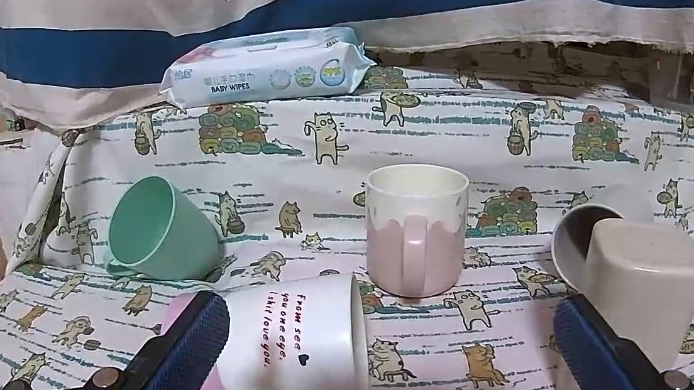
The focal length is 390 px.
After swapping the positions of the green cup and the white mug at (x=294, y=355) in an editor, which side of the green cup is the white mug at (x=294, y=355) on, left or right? Left
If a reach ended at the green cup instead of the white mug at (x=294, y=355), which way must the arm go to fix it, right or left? Right
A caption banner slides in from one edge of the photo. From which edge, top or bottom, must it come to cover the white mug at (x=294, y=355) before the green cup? Bottom
